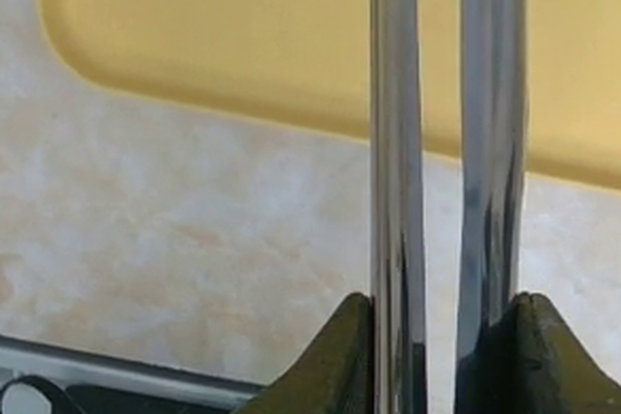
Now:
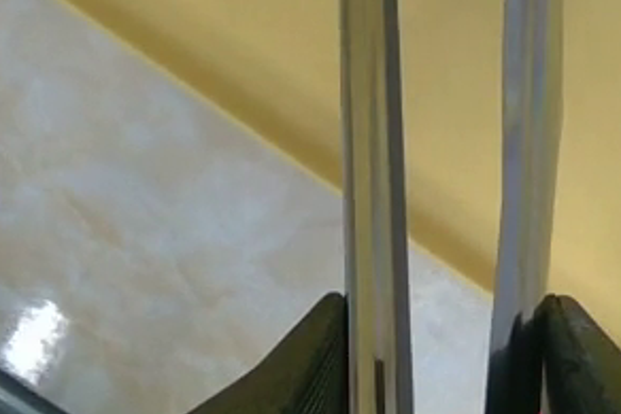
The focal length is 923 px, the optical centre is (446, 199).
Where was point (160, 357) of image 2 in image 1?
[277, 309]
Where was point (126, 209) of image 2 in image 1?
[215, 217]
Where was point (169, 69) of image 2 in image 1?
[206, 108]
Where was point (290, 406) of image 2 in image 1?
on the gripper
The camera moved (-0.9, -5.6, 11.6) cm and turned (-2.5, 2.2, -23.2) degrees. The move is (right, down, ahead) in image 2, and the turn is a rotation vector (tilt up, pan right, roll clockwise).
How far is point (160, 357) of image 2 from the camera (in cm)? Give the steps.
In image 1: (277, 309)
Lens distortion: small
Without the rotation = (277, 309) rotated by (2.5, -2.2, 23.2) degrees = (220, 187)
Shift in y = 187 - 357 = -170 px
Pixels from centre = 187 - 199 = -12 px
Depth = (focal length * move down - pixels from centre * move ahead) / shift = (923 * (-5.6) - (-12) * 11.6) / (-170) = (-5168.8 - (-139.2)) / (-170) = -5029.6 / (-170) = 29.6 cm
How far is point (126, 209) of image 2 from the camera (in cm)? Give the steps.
In image 1: (215, 217)
Lens distortion: small
Without the rotation = (215, 217) rotated by (2.5, -2.2, 23.2) degrees = (197, 77)
Shift in y = 77 - 209 = -132 px
Pixels from centre = 77 - 199 = -122 px
Depth = (focal length * move down - pixels from centre * move ahead) / shift = (923 * (-5.6) - (-122) * 11.6) / (-132) = (-5168.8 - (-1415.2)) / (-132) = -3753.6 / (-132) = 28.4 cm
